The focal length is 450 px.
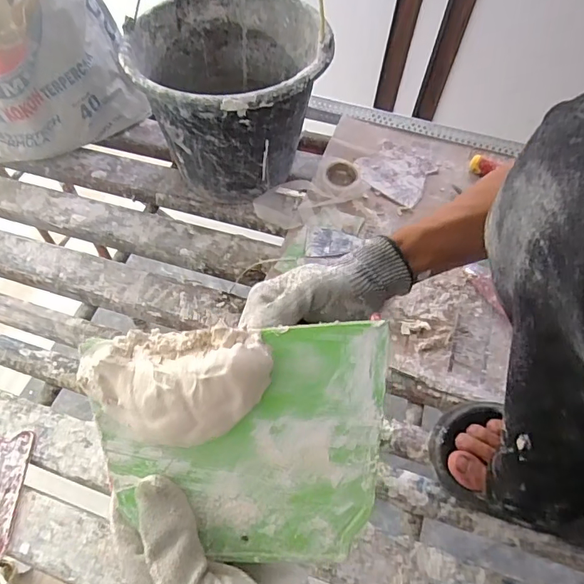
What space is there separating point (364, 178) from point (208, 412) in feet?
2.033

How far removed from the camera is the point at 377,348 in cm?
24.1

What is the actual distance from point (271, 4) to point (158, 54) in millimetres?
180

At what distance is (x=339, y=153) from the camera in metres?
0.780

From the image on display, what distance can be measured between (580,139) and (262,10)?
0.595 metres

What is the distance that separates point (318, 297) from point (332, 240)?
342 millimetres

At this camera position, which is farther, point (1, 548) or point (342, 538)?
point (1, 548)

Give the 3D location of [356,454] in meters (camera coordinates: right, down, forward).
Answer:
(0.033, 0.084, 0.245)

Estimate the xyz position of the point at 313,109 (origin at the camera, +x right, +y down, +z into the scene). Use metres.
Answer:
(0.040, -0.343, 0.847)

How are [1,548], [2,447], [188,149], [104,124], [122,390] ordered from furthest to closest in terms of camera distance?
[104,124], [188,149], [2,447], [1,548], [122,390]

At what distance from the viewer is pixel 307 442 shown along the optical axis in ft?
0.806

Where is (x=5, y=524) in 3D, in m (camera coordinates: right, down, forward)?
(-0.323, 0.262, 0.495)

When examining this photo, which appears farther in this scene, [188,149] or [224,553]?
[188,149]

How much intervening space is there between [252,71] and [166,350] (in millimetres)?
632

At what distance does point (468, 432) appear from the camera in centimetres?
54.9

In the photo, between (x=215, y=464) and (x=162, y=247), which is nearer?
(x=215, y=464)

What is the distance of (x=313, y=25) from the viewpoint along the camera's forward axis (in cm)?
61.8

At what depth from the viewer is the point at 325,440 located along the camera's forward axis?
245 mm

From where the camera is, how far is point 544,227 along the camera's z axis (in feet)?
0.670

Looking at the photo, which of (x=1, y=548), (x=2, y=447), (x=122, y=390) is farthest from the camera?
(x=2, y=447)

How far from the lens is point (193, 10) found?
64.0 centimetres

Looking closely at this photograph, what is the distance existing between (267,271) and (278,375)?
43.1cm

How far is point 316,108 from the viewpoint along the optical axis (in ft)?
2.783
